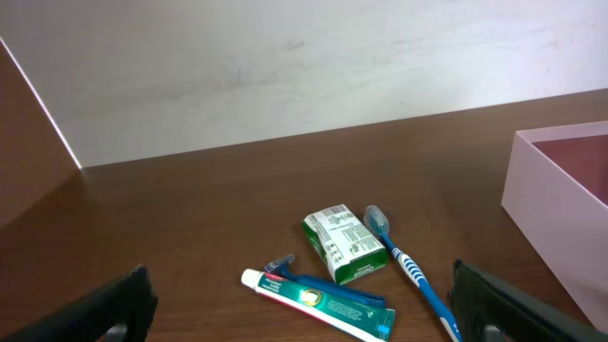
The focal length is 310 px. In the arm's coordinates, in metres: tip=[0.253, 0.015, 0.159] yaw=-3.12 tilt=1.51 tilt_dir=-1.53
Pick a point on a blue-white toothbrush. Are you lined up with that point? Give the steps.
Blue-white toothbrush: pixel (376, 222)
Going straight down, the gripper lands: below the image
Error right in the image ≈ 0.054 m
Error up in the image ≈ 0.201 m
Image right, in the arm's axes = (cos(yaw), sin(yaw)) = (cos(-3.12), sin(-3.12)) = (-1.000, -0.022)
Image up, in the arm's axes = (-sin(yaw), cos(yaw)) = (0.022, -1.000)
Move = error right × image right + error up × image up = 0.054 × (-1.000, -0.022) + 0.201 × (0.022, -1.000) = (-0.050, -0.202) m
New position = tip + move = (0.253, 0.015) + (-0.050, -0.202) = (0.203, -0.187) m
Length of the move = √((-0.050)² + (-0.202)²) = 0.208 m
Lined up (within 0.02 m)? 0.208 ≥ 0.02, so no
